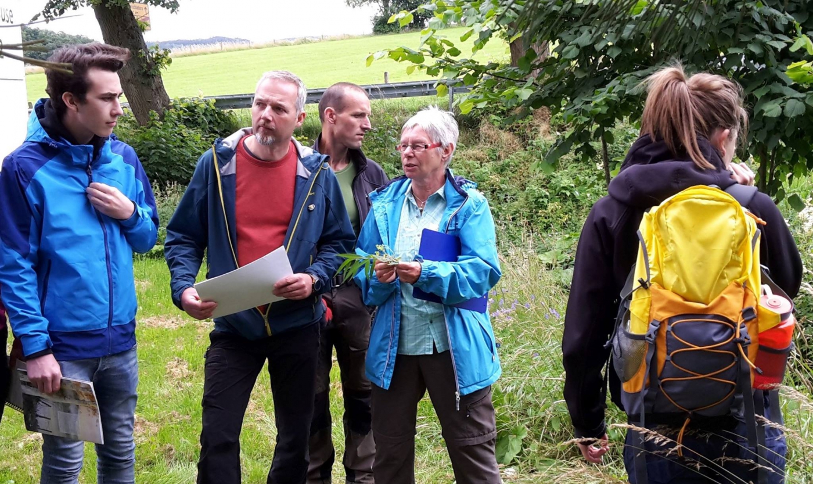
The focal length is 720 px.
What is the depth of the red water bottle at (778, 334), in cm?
191.3
